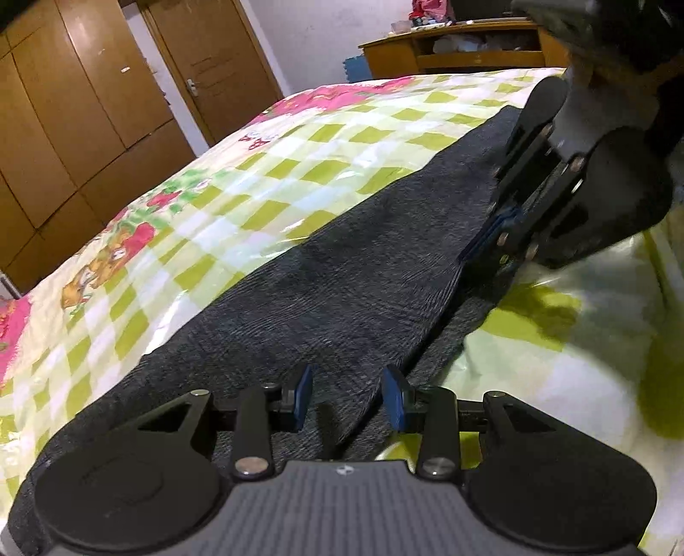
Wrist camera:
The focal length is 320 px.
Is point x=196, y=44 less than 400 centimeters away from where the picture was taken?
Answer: Yep.
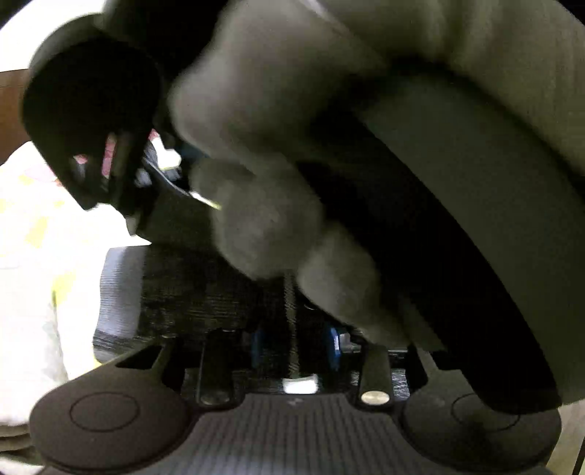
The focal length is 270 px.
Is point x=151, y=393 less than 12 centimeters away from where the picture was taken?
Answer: Yep.
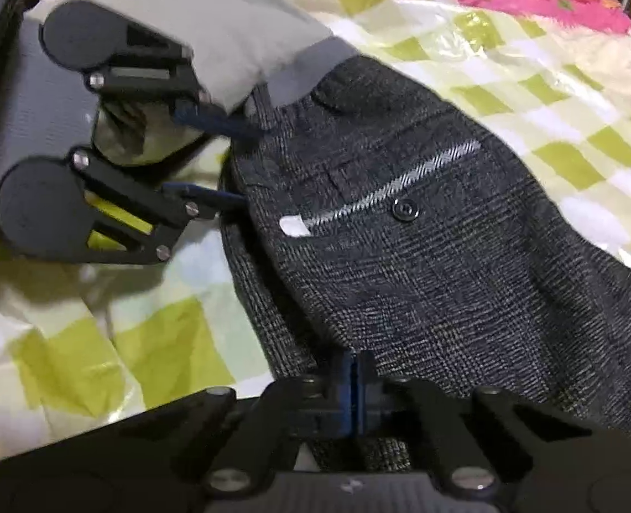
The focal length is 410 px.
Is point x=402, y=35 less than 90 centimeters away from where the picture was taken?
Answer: Yep.
